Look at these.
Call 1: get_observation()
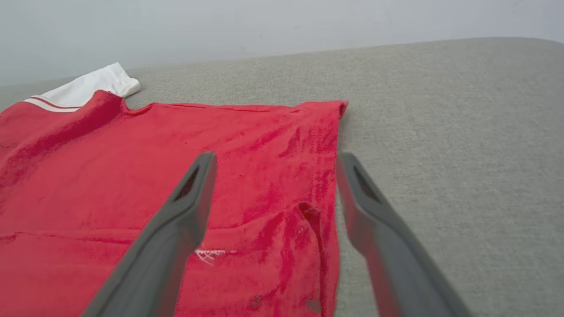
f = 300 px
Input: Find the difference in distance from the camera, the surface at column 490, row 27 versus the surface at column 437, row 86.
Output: 8.5 inches
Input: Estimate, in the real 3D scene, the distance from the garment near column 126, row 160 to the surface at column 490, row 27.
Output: 23.8 inches
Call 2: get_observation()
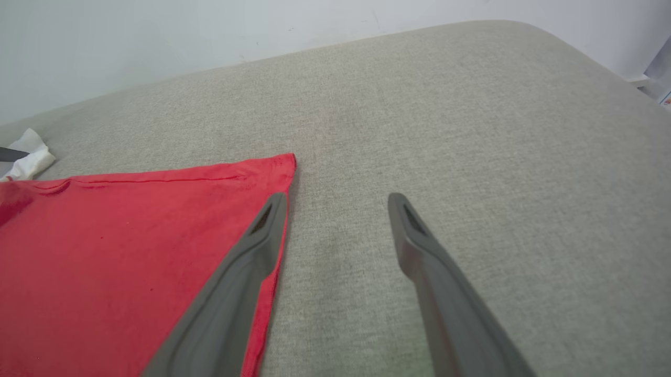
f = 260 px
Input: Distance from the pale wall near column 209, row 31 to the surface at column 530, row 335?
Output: 23.4 inches
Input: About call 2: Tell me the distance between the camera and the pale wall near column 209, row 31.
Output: 18.3 inches
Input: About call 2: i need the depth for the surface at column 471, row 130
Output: 7.8 inches
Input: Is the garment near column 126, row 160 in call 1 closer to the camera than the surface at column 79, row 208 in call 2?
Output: Nope
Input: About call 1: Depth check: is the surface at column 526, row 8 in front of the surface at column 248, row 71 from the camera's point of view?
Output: Nope
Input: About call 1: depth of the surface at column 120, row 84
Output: 14.2 inches
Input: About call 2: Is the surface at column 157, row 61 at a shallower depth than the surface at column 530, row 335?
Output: Nope
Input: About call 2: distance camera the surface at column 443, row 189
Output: 6.6 inches
